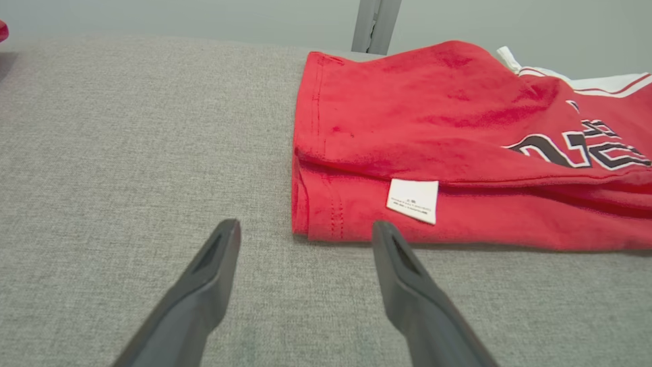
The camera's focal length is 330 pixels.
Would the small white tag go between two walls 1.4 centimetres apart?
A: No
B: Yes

A

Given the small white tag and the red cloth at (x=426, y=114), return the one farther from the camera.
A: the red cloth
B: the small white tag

A

